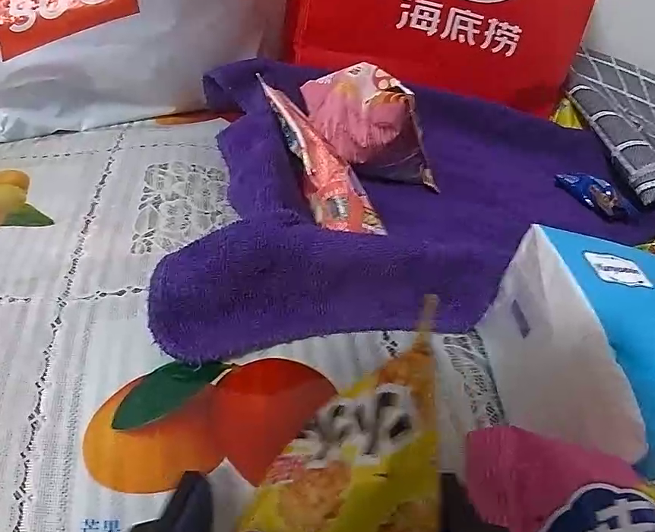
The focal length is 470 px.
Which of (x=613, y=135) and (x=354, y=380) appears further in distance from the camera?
(x=613, y=135)

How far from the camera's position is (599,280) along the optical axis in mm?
126

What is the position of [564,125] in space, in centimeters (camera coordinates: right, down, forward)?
(20.8, -13.6, 36.9)

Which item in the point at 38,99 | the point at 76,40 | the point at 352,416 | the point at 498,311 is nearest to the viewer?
the point at 352,416

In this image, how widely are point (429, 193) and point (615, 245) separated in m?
0.124

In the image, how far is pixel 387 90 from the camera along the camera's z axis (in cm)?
22.5

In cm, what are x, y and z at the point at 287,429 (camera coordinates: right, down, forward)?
(-1.2, 4.9, 13.4)

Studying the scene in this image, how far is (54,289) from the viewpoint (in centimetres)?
16.0

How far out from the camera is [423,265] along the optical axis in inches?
6.21

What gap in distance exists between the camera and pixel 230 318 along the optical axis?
5.75 inches

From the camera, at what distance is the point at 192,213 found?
0.207 metres

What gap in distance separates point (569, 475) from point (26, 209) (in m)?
0.243

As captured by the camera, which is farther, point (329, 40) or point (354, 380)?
point (329, 40)

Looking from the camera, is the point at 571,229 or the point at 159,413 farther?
the point at 571,229

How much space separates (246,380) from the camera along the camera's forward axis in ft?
0.473

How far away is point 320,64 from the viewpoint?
0.312 metres

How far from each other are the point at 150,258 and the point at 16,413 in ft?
0.270

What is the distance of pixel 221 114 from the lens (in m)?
0.301

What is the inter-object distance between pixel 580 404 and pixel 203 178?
196 mm

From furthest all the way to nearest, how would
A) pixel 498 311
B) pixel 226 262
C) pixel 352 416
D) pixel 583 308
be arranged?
1. pixel 498 311
2. pixel 226 262
3. pixel 583 308
4. pixel 352 416

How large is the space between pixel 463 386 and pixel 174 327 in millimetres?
102

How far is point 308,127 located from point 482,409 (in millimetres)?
151

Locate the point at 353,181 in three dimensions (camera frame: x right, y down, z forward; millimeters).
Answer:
(11, -37, 200)
